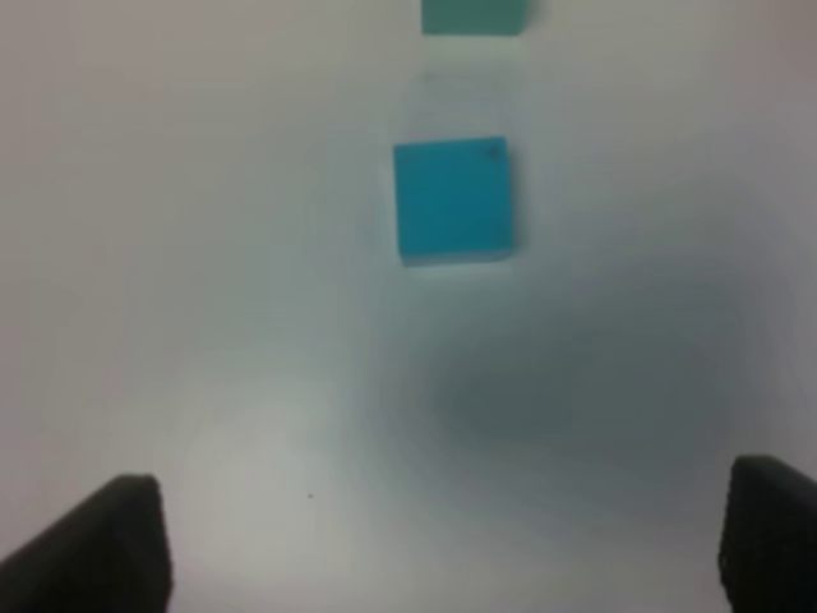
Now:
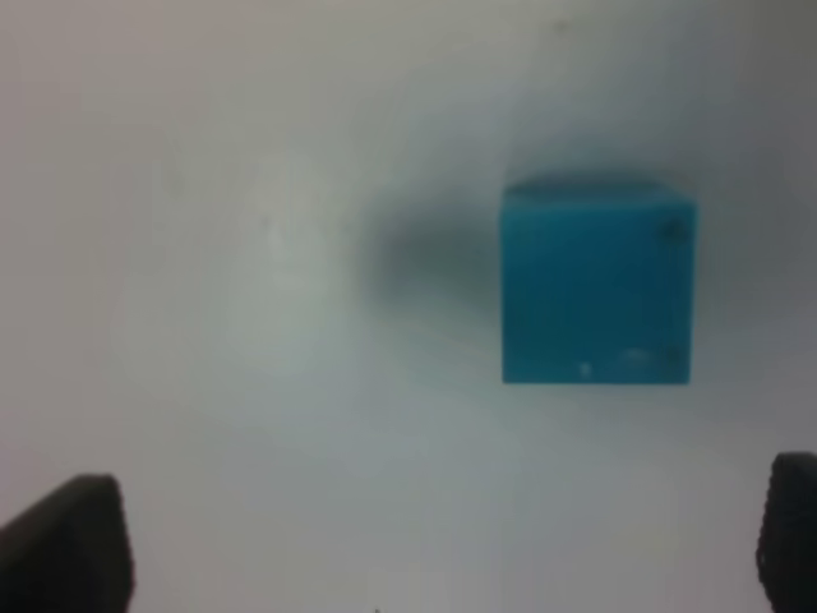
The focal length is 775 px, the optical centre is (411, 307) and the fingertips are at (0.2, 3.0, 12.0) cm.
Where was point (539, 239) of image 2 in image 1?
[417, 162]
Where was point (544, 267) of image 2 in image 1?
[421, 177]
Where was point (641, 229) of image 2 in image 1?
[476, 153]
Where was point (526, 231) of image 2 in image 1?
[409, 157]
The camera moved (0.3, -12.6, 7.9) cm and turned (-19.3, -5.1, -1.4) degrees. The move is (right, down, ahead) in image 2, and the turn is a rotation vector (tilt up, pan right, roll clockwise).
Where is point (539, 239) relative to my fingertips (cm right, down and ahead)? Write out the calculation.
In image 1: (417, 162)
Lens distortion: small
With the camera's turn undone = (417, 162) rotated by (19.3, 5.1, 1.4) degrees = (500, -139)
Parallax in y = -139 − 239 = -378 px
Pixels from centre = -139 − 307 = -446 px
Depth = (focal length × move down − pixels from centre × move ahead) ÷ parallax = (775 × (-12.6) − (-446) × 7.9) ÷ (-378) = (-9765 − (-3523.4)) ÷ (-378) = -6241.6 ÷ (-378) = 16.5 cm
Right of the camera = (x − centre x) × depth ÷ focal length = (539 − 411) × 16.5 ÷ 775 = 2.7 cm
Down from the camera = (y − centre y) × depth ÷ focal length = (239 − 307) × 16.5 ÷ 775 = -1.4 cm
From the fingertips = (right, down, depth) − fingertips = (2.7, -1.4, 16.5) − (0.2, 3.0, 12.0) = (2.5, -4.4, 4.5) cm
Is that point where the fingertips would close? no
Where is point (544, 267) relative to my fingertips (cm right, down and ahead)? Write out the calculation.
In image 1: (421, 177)
Lens distortion: small
With the camera's turn undone = (421, 177) rotated by (19.3, 5.1, 1.4) degrees = (504, -120)
Parallax in y = -120 − 267 = -387 px
Pixels from centre = -120 − 307 = -427 px
Depth = (focal length × move down − pixels from centre × move ahead) ÷ parallax = (775 × (-12.6) − (-427) × 7.9) ÷ (-387) = (-9765 − (-3373.3)) ÷ (-387) = -6391.7 ÷ (-387) = 16.5 cm
Right of the camera = (x − centre x) × depth ÷ focal length = (544 − 411) × 16.5 ÷ 775 = 2.8 cm
Down from the camera = (y − centre y) × depth ÷ focal length = (267 − 307) × 16.5 ÷ 775 = -0.9 cm
From the fingertips = (right, down, depth) − fingertips = (2.8, -0.9, 16.5) − (0.2, 3.0, 12.0) = (2.6, -3.9, 4.5) cm
Is that point where the fingertips would close? no
